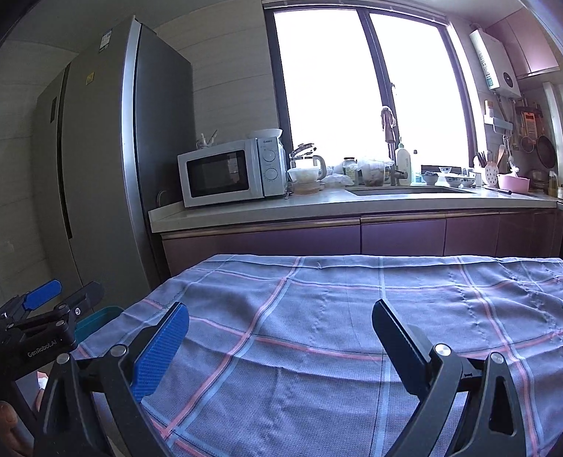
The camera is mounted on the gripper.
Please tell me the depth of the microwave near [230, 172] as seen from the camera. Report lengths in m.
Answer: 0.895 meters
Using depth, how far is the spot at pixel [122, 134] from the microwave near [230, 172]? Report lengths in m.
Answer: 0.467 meters
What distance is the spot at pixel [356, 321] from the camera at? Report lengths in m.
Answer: 0.264 meters
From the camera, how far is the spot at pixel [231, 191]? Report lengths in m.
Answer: 0.915 meters
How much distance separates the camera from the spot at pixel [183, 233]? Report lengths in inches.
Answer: 30.2 inches
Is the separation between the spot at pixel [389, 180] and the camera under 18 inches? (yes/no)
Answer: no
